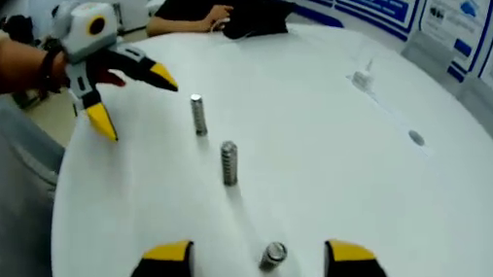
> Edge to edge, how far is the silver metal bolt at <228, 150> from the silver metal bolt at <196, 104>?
about 76 millimetres
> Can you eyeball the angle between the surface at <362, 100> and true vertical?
about 90°
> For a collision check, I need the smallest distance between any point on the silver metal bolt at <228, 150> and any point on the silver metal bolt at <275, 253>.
about 84 millimetres
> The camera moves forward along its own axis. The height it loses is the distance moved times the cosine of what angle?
about 45°
